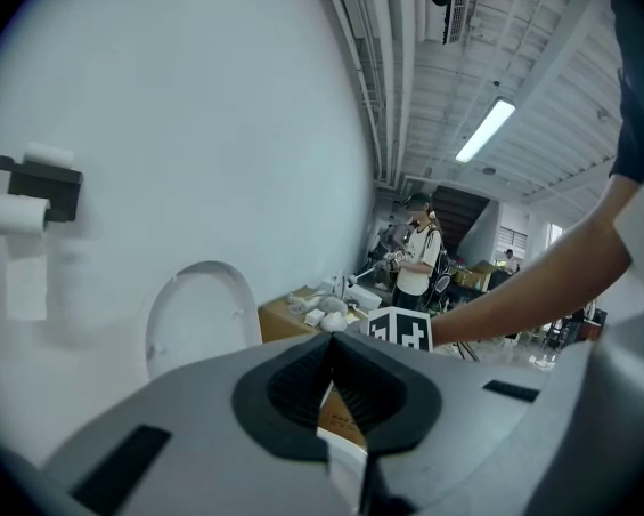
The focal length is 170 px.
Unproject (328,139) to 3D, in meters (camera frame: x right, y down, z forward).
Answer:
(0.044, -0.837, 1.061)

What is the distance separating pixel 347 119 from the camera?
1217 mm

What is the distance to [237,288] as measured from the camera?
0.46 meters

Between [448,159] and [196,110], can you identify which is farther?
[448,159]

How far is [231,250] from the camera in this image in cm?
61.3

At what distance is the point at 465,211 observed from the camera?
9.766 feet

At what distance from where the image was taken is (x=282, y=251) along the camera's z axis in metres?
0.95

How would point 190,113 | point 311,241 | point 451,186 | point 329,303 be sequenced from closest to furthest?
point 190,113 < point 329,303 < point 311,241 < point 451,186

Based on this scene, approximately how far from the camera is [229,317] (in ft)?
1.46

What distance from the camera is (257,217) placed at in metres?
0.69

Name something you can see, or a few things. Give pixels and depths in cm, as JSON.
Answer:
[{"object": "lid", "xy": [197, 313], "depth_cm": 34.4}]

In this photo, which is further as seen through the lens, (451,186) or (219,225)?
(451,186)

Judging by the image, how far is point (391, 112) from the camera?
130.6 cm

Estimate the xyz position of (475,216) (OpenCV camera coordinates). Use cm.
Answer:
(336.7, -88.0, 290.8)

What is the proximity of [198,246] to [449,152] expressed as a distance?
10.149ft

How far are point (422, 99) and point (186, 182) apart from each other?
230.9cm

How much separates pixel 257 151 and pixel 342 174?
1.09 m

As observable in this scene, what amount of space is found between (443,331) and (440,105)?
2.36 metres
